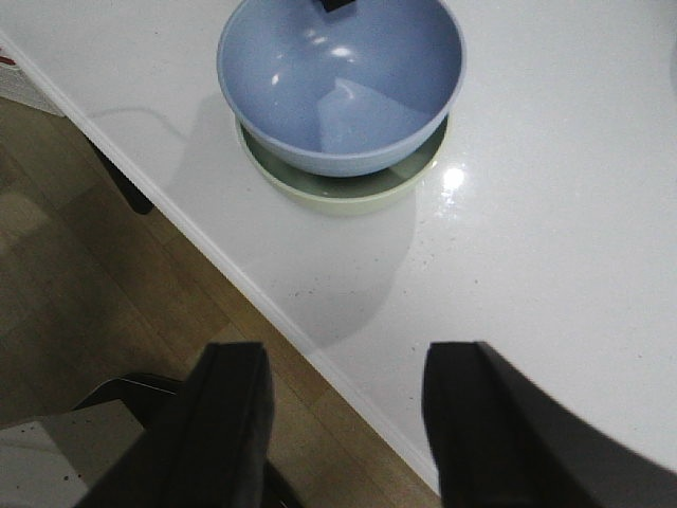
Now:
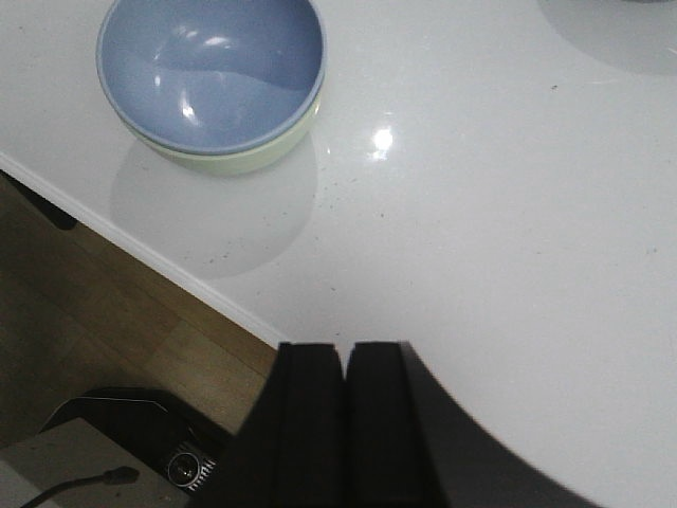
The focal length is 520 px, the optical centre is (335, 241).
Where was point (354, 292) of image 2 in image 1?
hidden
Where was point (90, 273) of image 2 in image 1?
[154, 259]
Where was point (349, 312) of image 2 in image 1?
hidden
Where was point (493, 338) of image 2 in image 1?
hidden
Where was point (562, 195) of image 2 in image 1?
[676, 297]
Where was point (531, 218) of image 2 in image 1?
[639, 316]
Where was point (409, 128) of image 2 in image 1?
[520, 195]
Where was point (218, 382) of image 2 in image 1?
hidden
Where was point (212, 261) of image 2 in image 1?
[296, 295]
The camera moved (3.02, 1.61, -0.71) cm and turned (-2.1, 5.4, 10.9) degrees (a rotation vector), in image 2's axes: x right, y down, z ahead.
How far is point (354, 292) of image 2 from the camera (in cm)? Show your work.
Match in image 1: hidden, so can't triangulate
Depth: about 33.1 cm
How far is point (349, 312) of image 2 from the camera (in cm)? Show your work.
Match in image 1: hidden, so can't triangulate
Depth: about 32.7 cm
